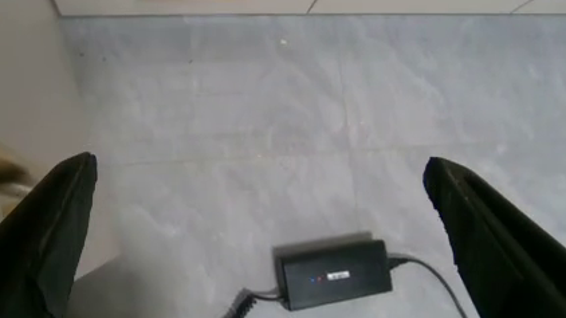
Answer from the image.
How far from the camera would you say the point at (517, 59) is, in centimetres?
104.2
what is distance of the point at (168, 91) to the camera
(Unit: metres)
0.809
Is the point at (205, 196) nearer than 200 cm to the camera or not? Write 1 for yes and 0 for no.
1
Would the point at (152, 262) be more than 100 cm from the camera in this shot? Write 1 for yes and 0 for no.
0
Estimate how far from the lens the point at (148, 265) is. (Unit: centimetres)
75.2
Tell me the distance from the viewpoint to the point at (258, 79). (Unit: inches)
34.1
